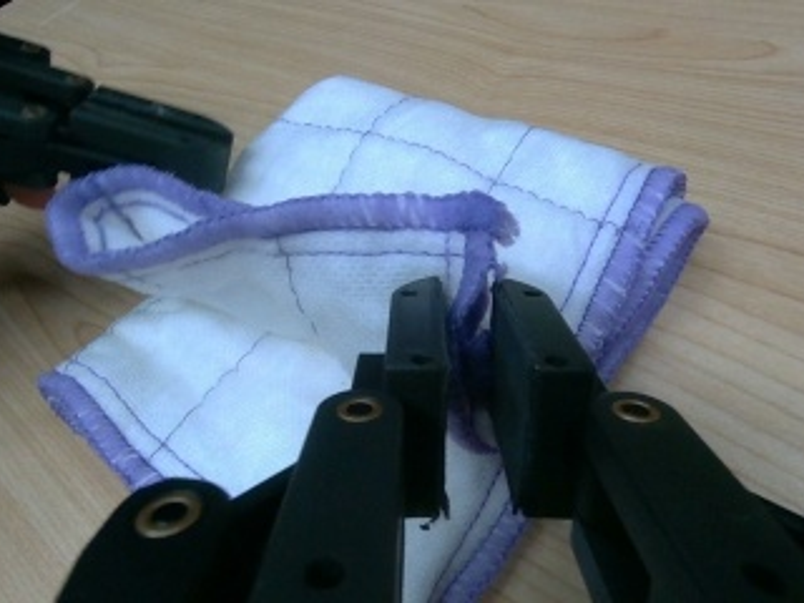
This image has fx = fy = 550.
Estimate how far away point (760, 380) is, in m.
0.13
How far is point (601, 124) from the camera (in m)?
0.20
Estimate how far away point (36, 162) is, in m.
0.14
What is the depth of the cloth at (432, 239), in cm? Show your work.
Actual size ≈ 17.2 cm
Edges: (82, 349), (664, 167)
Apparent size = √((664 - 82)² + (349 - 167)²) = 610 px
Depth = focal length × actual size / apparent size = 550 × 17.2 / 610 = 15.5 cm
